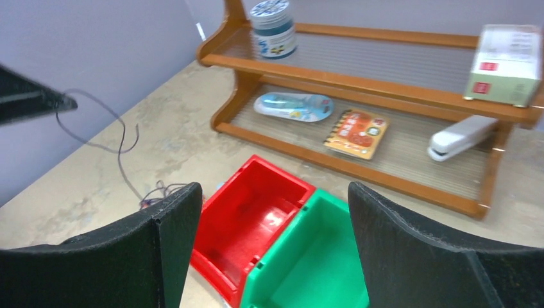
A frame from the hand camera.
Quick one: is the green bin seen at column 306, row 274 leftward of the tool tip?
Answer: Nope.
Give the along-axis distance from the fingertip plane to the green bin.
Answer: 32 millimetres.
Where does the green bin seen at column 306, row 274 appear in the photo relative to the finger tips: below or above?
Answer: Below.
